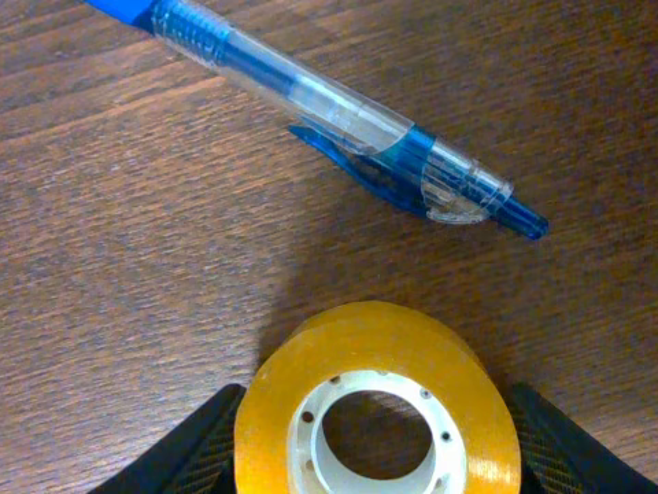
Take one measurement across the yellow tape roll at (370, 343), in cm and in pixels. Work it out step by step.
Actual size ≈ 4.7 cm
Edges: (244, 397), (501, 397)
Size in pixels = 501 - 244 = 257 px
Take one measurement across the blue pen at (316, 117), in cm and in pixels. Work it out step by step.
Actual size ≈ 1.3 cm
Edges: (303, 139), (337, 83)
Size in pixels = sqrt((337 - 303)^2 + (139 - 83)^2) = 66 px
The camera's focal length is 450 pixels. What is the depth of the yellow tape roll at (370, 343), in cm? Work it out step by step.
Depth = focal length * actual size / size in pixels = 450 * 4.7 / 257 = 8.2 cm
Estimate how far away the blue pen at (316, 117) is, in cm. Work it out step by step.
Depth = focal length * actual size / size in pixels = 450 * 1.3 / 66 = 8.9 cm
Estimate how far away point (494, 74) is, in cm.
9.4
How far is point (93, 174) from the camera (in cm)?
10.1
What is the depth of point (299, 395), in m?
0.082
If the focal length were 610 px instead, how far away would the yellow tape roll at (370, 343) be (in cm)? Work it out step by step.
Depth = focal length * actual size / size in pixels = 610 * 4.7 / 257 = 11.2 cm
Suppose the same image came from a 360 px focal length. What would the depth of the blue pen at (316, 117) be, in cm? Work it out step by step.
Depth = focal length * actual size / size in pixels = 360 * 1.3 / 66 = 7.1 cm
